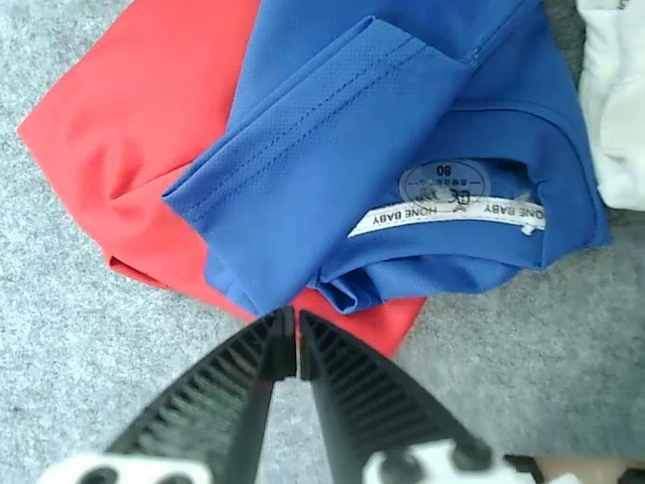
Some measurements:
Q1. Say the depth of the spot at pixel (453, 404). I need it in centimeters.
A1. 22.0

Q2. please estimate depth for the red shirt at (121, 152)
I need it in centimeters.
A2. 20.1

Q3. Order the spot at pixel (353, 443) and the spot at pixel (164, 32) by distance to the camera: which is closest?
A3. spot at pixel (353, 443)

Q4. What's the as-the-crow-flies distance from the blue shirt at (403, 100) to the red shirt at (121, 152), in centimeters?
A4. 12.4

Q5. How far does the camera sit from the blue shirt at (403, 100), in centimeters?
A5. 16.7

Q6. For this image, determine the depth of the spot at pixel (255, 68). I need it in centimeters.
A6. 17.0

